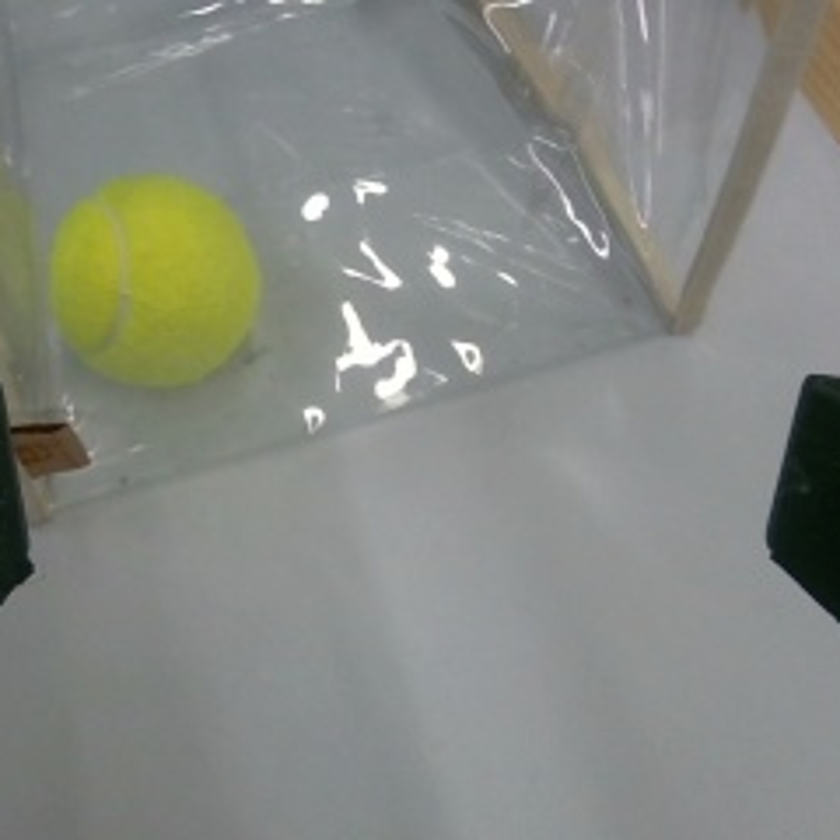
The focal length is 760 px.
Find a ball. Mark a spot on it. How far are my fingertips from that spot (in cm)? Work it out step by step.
Where the fingertips would meet: at (401, 464), depth ≈ 11.2 cm
Ball: at (159, 278), depth ≈ 22.1 cm
Ahead = object depth − fingertip depth = 22.1 − 11.2 = 10.9 cm
Right of the fingertips ≈ -6.2 cm
Down from the fingertips ≈ -4.8 cm
Total distance = √(ahead² + right² + down²) = √(10.9² + (-6.2)² + (-4.8)²) = 13.4 cm
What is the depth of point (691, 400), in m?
0.272
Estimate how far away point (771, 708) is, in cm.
23.3
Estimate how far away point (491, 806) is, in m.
0.221
